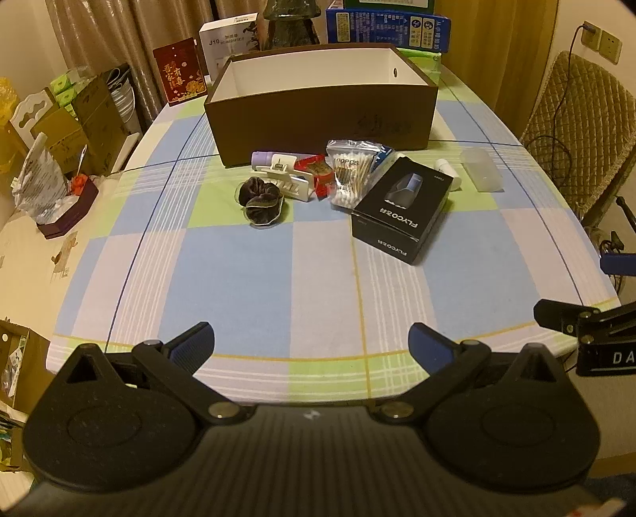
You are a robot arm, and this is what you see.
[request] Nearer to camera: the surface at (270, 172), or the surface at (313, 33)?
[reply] The surface at (270, 172)
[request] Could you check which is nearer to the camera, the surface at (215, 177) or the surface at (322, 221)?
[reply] The surface at (322, 221)
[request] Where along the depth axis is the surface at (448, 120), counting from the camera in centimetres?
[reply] 50.4 cm
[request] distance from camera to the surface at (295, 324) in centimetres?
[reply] 28.7 cm
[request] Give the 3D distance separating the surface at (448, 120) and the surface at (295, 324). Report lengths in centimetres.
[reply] 49.3 cm
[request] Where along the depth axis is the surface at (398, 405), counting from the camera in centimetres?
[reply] 6.2 cm
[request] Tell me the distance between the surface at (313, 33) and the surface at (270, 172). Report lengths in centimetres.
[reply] 44.3 cm
